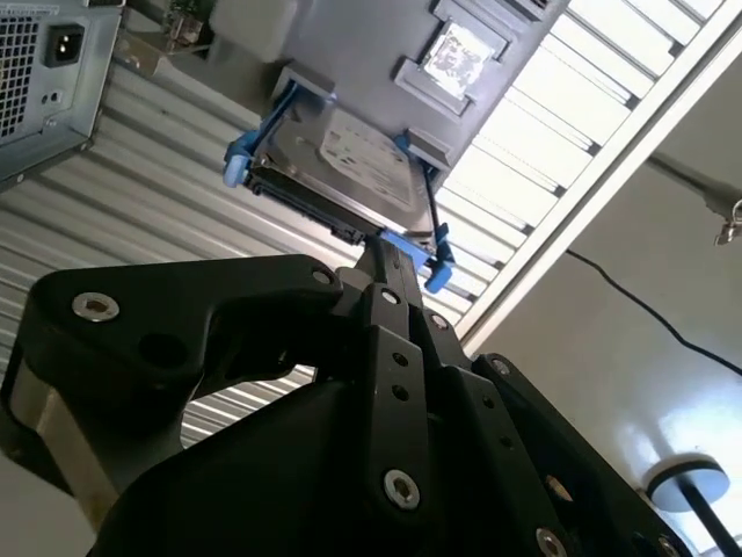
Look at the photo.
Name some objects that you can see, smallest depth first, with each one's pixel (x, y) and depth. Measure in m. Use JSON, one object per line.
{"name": "metal computer power supply", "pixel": [56, 55], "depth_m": 0.276}
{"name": "gray plastic computer part", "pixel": [436, 70], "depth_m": 0.304}
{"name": "round metal stand base", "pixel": [666, 491], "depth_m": 1.879}

